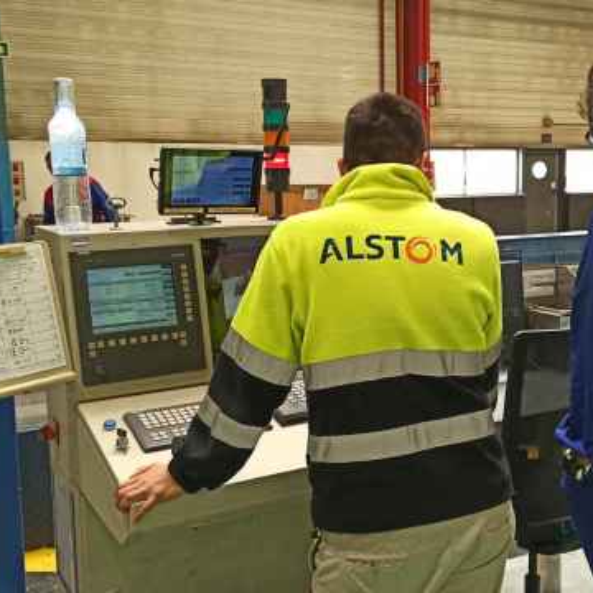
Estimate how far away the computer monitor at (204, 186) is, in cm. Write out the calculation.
Edge pixels: (157, 185), (261, 185)
Real size ≈ 27.2 cm
Size in the image = 261 - 157 = 104 px
Focal length ≈ 840 px
Distance = focal length · real size / size in the image = 840 · 27.2 / 104 = 219.7 cm
